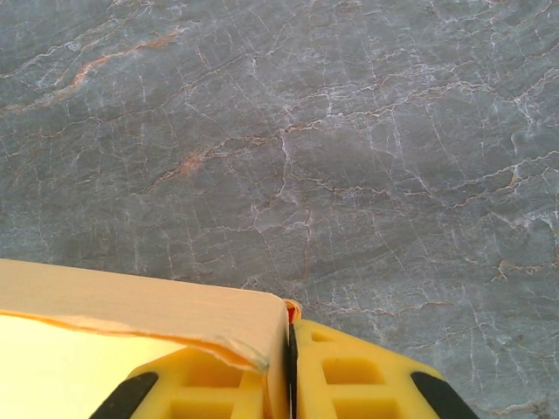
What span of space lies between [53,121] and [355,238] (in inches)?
8.78

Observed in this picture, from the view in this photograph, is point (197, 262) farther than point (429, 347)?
Yes

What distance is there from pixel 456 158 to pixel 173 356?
0.636ft

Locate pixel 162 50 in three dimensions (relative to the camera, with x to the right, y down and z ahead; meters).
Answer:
(-0.086, -0.113, 0.244)

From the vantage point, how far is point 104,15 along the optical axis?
0.844 ft

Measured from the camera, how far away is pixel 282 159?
0.705 ft

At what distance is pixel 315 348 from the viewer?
7.2cm

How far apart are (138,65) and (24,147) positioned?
0.099 m

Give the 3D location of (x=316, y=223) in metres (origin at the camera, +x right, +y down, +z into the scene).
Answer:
(0.020, 0.010, 0.203)

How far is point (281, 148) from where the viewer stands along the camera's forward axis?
0.217 metres

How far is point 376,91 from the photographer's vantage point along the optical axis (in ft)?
0.719

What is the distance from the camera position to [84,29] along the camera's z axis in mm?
256

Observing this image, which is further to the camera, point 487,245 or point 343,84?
point 343,84

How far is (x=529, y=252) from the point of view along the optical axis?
0.614 feet

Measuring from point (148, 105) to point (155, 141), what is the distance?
1.13 inches

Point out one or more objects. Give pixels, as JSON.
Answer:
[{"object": "paper box", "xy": [131, 305]}]

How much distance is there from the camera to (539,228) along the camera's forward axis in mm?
190

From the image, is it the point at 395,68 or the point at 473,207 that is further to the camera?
the point at 395,68
